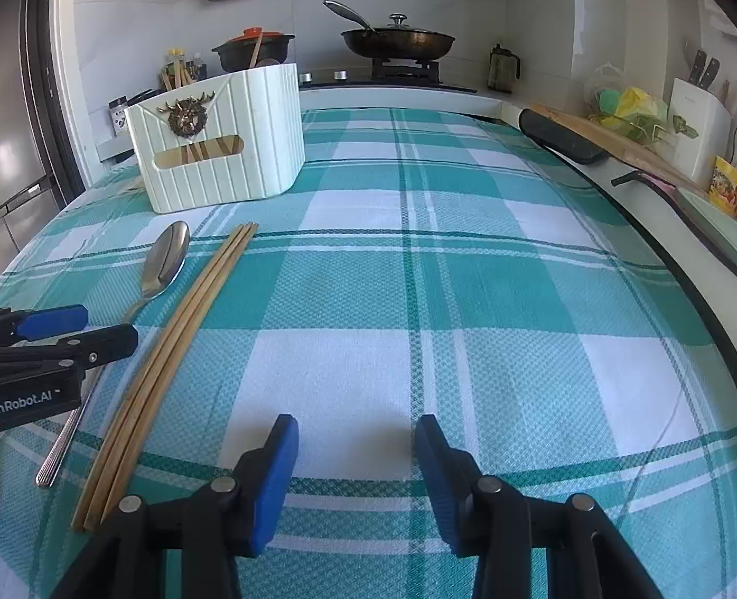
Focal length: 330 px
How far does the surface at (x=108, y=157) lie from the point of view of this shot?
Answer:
The surface at (x=108, y=157) sits about 61cm away.
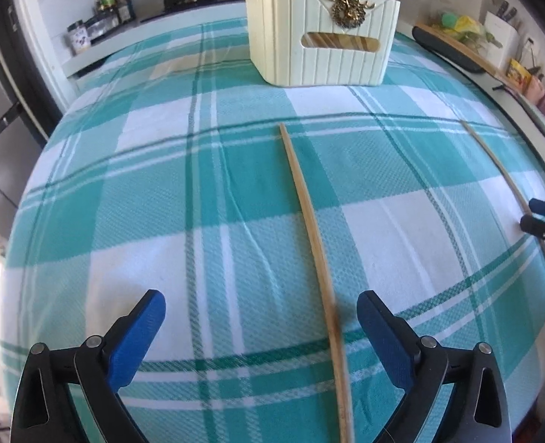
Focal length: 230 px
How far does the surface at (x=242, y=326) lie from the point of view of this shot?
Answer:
The surface at (x=242, y=326) sits about 11cm away.
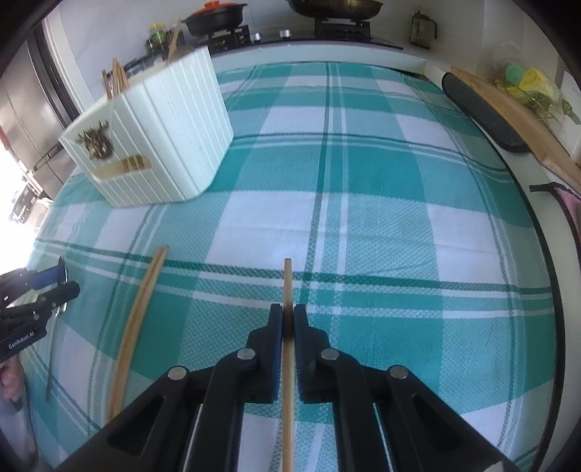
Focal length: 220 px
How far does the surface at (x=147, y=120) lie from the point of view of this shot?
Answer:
The surface at (x=147, y=120) sits about 12cm away.
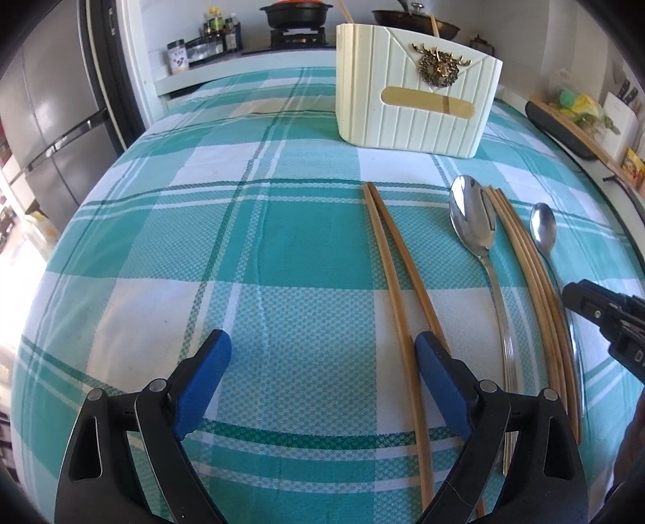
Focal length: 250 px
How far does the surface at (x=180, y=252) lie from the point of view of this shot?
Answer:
The surface at (x=180, y=252) sits about 15cm away.
